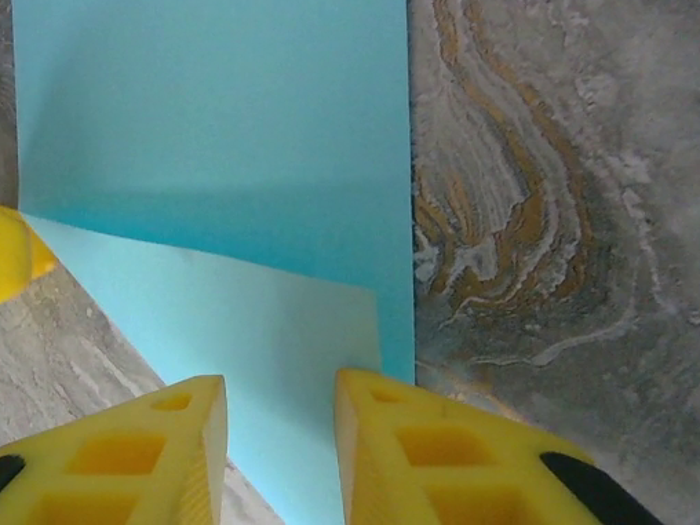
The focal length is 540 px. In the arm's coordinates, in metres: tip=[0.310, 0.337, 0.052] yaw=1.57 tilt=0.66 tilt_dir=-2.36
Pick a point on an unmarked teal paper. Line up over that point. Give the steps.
Unmarked teal paper: pixel (276, 331)
Where the gripper would land: (348, 353)
Offset right in the image ≈ -0.018 m
Offset up in the image ≈ 0.003 m
Image right, in the arm's axes = (cos(yaw), sin(yaw)) = (cos(1.57), sin(1.57)) = (0.001, 1.000)
Image up, in the arm's axes = (-sin(yaw), cos(yaw)) = (-1.000, 0.001)
Move = offset right · image right + offset up · image up = -0.018 · (0.001, 1.000) + 0.003 · (-1.000, 0.001) = (-0.003, -0.018) m
New position = tip + move = (0.310, 0.337) + (-0.003, -0.018) = (0.307, 0.319) m
Length of the move = √((-0.003)² + (-0.018)²) = 0.018 m
Lined up to begin with (within 0.02 m)? 0.018 < 0.02, so yes
